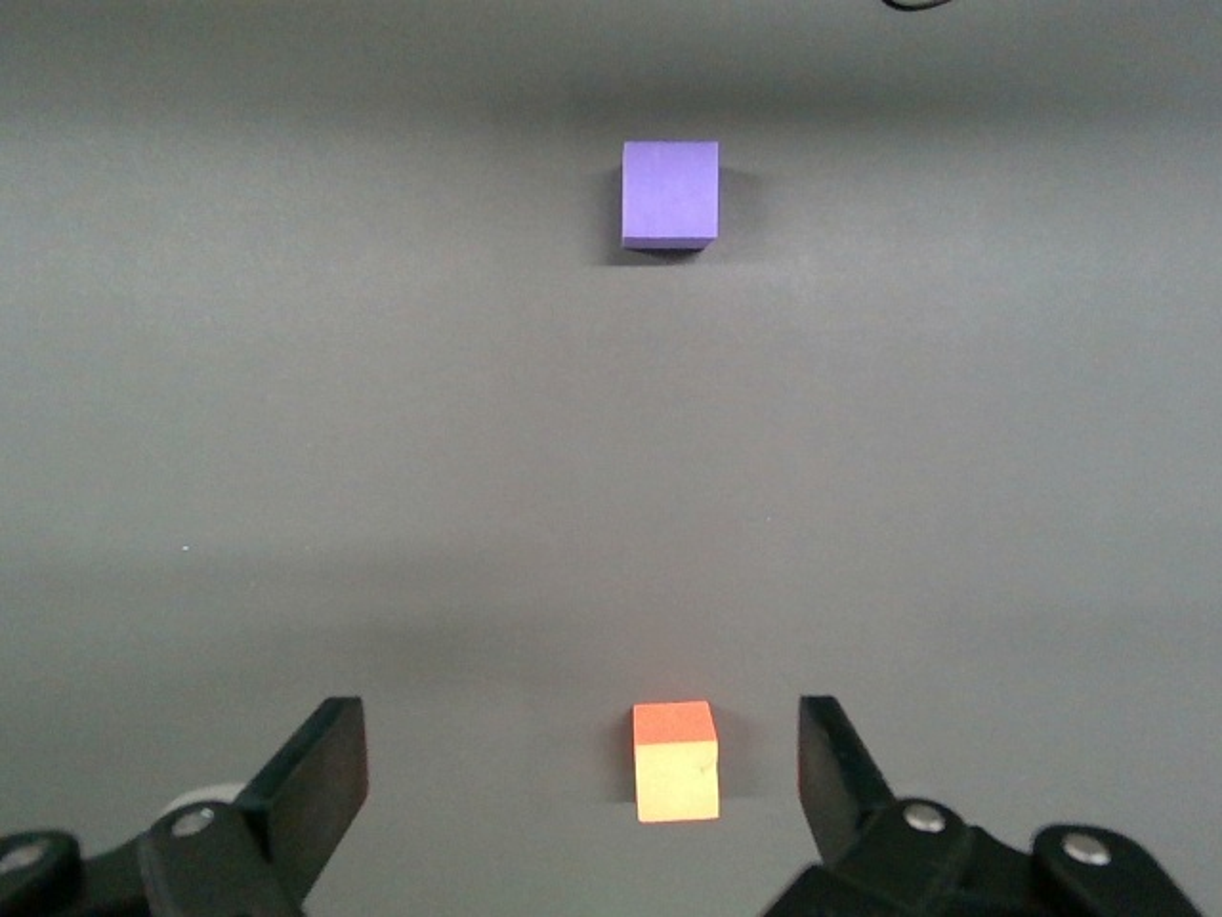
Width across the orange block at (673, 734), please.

6.0cm

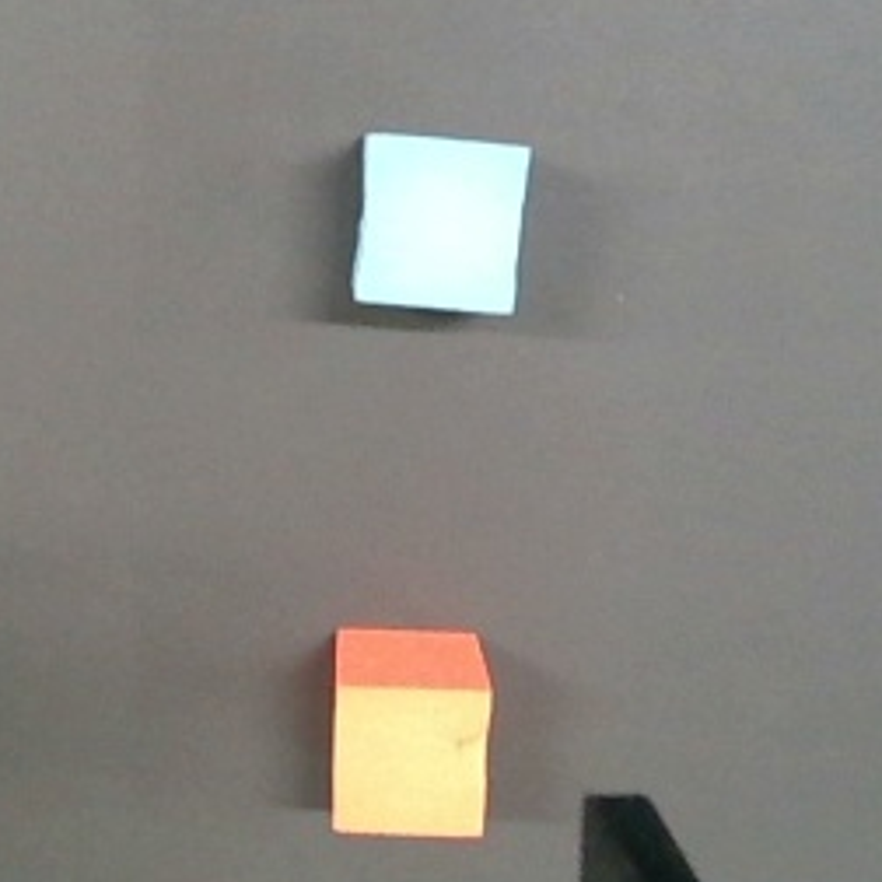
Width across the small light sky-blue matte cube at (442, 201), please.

5.8cm

